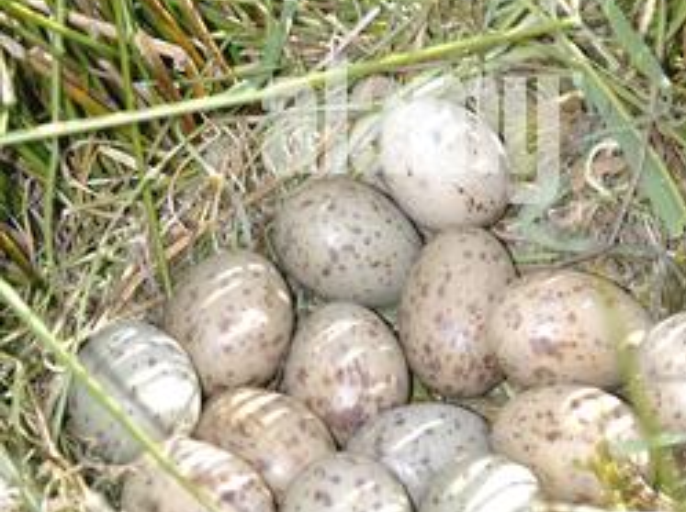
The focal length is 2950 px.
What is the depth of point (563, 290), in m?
0.674
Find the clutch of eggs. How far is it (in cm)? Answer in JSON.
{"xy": [392, 386], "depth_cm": 68.4}
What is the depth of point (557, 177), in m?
0.704
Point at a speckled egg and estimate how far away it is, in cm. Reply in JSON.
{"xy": [453, 312], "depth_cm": 68.2}
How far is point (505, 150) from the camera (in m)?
0.704
